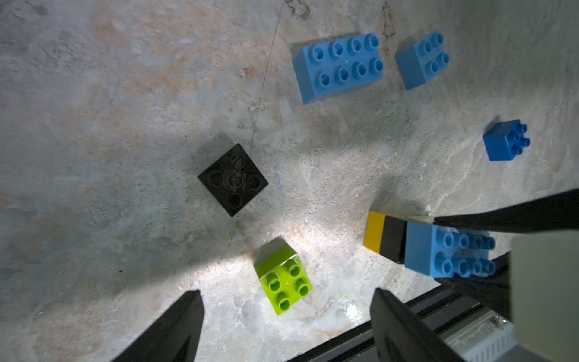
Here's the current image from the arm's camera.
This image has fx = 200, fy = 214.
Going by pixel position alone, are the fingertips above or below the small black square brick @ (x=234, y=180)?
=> In the image, the fingertips are below the small black square brick @ (x=234, y=180).
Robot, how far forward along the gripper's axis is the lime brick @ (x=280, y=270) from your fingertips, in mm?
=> The lime brick @ (x=280, y=270): 40 millimeters.
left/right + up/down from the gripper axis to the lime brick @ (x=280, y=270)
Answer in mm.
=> The in-plane displacement from the gripper axis to the lime brick @ (x=280, y=270) amounts to 4 millimeters to the left and 28 millimeters down.
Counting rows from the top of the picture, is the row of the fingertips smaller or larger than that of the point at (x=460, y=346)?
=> The row number is smaller for the fingertips.
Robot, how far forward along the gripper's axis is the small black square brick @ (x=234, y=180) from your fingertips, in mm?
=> The small black square brick @ (x=234, y=180): 52 millimeters.
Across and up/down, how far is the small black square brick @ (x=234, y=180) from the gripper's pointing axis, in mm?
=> You'd move 32 millimeters to the left and 33 millimeters up.
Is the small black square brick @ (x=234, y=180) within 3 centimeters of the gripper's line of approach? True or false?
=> false
